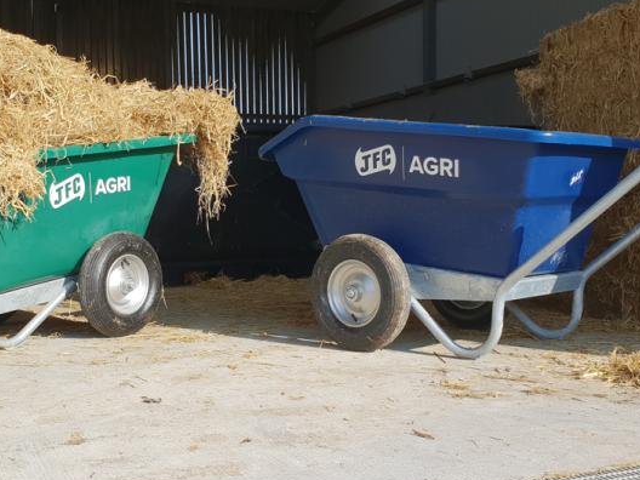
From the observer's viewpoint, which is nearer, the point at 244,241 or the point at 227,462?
the point at 227,462

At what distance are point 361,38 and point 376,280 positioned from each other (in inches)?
472

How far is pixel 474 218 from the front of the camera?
3670mm

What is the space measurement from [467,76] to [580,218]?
918 centimetres

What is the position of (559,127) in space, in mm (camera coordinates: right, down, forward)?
(1365, -642, 5102)

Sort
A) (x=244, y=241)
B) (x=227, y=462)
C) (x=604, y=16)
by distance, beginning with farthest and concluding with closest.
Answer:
(x=244, y=241)
(x=604, y=16)
(x=227, y=462)

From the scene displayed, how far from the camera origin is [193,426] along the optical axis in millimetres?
2579

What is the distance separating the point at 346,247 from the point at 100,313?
120cm

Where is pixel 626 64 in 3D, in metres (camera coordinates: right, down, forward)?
(1.59, -0.91, 4.66)

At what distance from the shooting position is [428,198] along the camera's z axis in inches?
148

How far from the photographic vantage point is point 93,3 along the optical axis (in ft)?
50.6

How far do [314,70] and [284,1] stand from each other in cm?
147

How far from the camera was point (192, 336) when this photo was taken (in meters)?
4.27

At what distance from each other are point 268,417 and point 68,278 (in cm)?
182

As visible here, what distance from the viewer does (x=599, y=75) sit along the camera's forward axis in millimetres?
4821

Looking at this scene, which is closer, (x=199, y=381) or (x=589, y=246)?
(x=199, y=381)

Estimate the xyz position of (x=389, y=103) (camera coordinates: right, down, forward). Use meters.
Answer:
(1.13, -2.23, 14.47)

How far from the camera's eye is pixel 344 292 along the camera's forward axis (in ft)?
13.0

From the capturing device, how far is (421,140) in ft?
12.1

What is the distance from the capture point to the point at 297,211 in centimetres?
707

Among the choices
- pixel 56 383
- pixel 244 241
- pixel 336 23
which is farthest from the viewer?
pixel 336 23

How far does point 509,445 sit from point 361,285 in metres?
1.58

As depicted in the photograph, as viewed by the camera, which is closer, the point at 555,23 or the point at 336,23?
the point at 555,23
